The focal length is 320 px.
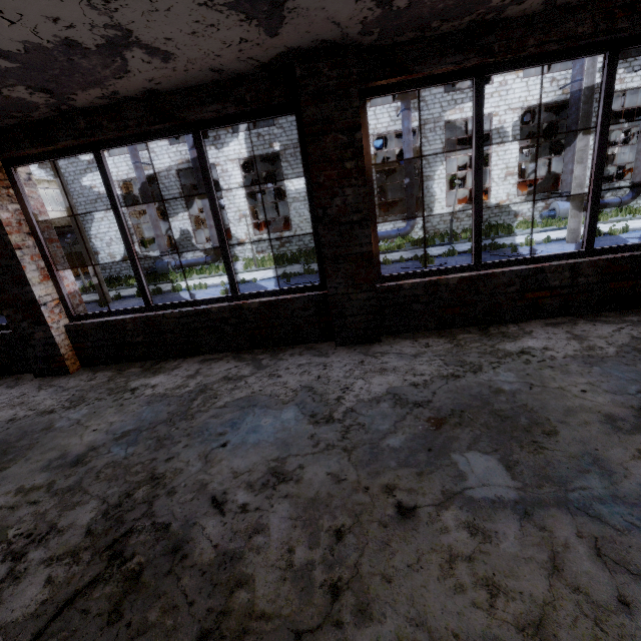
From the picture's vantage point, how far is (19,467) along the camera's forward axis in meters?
2.81

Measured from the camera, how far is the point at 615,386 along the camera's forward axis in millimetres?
2666

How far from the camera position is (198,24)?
2477 mm

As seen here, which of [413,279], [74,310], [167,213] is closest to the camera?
[413,279]

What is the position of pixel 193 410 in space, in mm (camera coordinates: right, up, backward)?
(-1296, -917, -3279)

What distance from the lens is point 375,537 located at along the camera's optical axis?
1766 millimetres

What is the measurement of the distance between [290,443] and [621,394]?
8.78 feet

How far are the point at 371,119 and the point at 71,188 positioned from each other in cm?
2159

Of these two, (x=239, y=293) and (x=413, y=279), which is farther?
(x=239, y=293)

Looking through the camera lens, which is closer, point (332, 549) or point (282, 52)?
point (332, 549)

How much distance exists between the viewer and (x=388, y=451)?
2354 mm

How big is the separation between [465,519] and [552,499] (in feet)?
1.71

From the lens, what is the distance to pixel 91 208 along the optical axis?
23500 mm

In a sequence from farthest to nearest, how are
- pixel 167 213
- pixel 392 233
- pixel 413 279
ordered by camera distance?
pixel 167 213 → pixel 392 233 → pixel 413 279

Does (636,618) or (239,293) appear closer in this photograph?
(636,618)

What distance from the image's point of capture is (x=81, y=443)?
302 cm

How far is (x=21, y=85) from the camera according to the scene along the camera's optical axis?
2965 millimetres

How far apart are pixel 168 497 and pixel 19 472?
1600mm

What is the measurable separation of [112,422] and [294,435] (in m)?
2.02

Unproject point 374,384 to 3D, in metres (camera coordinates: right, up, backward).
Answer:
(0.54, -0.64, -3.24)

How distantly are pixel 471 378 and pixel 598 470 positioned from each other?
3.98 ft

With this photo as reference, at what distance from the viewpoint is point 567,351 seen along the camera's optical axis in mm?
3295

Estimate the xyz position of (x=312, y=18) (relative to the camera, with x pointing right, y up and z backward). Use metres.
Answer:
(-0.06, 2.48, -2.63)
